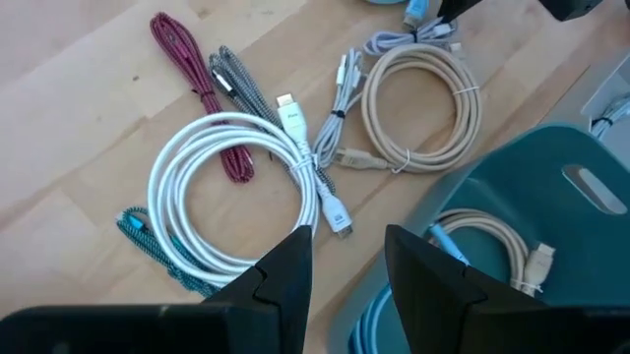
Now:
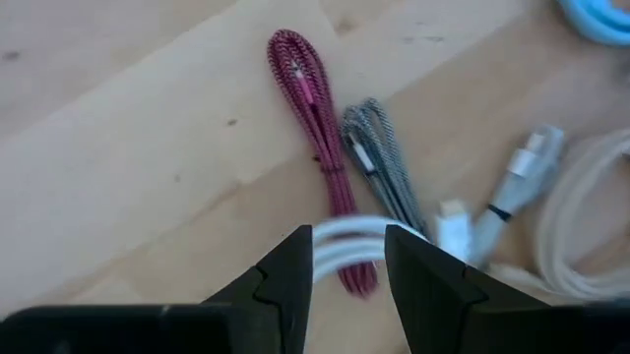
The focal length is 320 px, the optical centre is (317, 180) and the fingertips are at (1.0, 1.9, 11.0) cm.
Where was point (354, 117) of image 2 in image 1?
[214, 60]
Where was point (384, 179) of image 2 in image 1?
[241, 95]
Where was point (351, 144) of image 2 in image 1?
[215, 76]
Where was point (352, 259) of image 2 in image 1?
[225, 145]
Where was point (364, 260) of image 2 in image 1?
[234, 145]
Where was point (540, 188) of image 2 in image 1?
[359, 91]
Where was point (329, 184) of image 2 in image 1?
[204, 103]
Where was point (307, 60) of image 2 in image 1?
[179, 32]
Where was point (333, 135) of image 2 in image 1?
[203, 74]
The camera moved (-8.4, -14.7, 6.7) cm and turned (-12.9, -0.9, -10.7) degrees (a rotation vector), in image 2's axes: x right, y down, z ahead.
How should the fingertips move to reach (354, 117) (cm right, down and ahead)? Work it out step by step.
Match in image 1: (214, 60)
Lens distortion: small
Without the rotation = (214, 60) rotated by (12.9, 0.9, 10.7) degrees = (241, -50)
Disparity in y = -50 - 117 = -167 px
Pixels from centre = -50 - 180 = -230 px
Depth = (focal length × move down - pixels from centre × move ahead) / disparity = (320 × (-14.7) - (-230) × 6.7) / (-167) = (-4704 - (-1541)) / (-167) = -3163 / (-167) = 18.9 cm
Right of the camera = (x - centre x) × depth / focal length = (354 - 317) × 18.9 / 320 = 2.2 cm
Down from the camera = (y - centre y) × depth / focal length = (117 - 180) × 18.9 / 320 = -3.7 cm
From the fingertips = (right, down, depth) - fingertips = (2.2, -3.7, 18.9) - (1.0, 1.9, 11.0) = (1.2, -5.6, 7.9) cm
Would the fingertips close on that exact spot? no
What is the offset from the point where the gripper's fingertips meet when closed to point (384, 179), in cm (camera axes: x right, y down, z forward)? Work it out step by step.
Match in image 1: (241, 95)
Lens distortion: small
Without the rotation = (241, 95) rotated by (12.9, 0.9, 10.7) degrees = (265, -2)
Disparity in y = -2 - 179 = -181 px
Pixels from centre = -2 - 180 = -182 px
Depth = (focal length × move down - pixels from centre × move ahead) / disparity = (320 × (-14.7) - (-182) × 6.7) / (-181) = (-4704 - (-1219.4)) / (-181) = -3484.6 / (-181) = 19.3 cm
Right of the camera = (x - centre x) × depth / focal length = (384 - 317) × 19.3 / 320 = 4.0 cm
Down from the camera = (y - centre y) × depth / focal length = (179 - 180) × 19.3 / 320 = -0.1 cm
From the fingertips = (right, down, depth) - fingertips = (4.0, -0.1, 19.3) - (1.0, 1.9, 11.0) = (3.0, -2.0, 8.3) cm
Would the fingertips close on that exact spot? no
